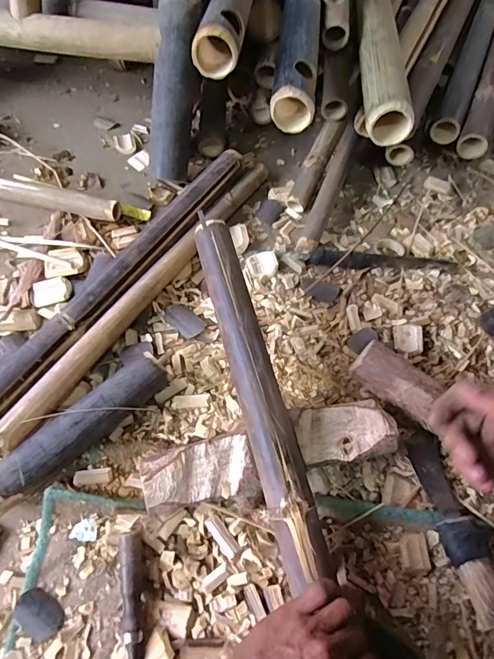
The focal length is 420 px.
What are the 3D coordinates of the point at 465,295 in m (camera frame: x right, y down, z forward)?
(0.370, -0.058, 0.712)

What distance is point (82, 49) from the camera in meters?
0.724

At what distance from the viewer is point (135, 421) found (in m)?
0.610

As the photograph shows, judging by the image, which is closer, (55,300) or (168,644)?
(168,644)

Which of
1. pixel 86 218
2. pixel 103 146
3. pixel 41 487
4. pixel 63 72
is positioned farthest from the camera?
pixel 63 72

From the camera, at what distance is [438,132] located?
0.762 meters

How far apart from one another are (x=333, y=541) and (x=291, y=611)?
168 millimetres

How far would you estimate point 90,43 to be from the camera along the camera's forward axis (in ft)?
2.346

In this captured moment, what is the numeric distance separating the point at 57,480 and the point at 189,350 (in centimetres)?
24.9

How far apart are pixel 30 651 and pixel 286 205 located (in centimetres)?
74.4

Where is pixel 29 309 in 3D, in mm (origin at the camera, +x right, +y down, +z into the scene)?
(-348, -33, 680)

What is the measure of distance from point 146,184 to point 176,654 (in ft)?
2.421

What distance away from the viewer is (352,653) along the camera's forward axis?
1.245 ft

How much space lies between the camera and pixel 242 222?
0.786m

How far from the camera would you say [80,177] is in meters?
0.835

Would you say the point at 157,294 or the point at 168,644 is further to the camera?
the point at 157,294

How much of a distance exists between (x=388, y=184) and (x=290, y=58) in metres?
0.321

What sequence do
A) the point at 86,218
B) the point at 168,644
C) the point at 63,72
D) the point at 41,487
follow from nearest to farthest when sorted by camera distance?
the point at 168,644 → the point at 41,487 → the point at 86,218 → the point at 63,72

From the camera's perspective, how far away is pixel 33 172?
82.6cm

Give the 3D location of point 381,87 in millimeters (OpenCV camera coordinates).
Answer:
(209, -375, 642)

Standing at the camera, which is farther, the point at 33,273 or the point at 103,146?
the point at 103,146

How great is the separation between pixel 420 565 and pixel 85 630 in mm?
400

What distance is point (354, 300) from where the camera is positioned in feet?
2.318
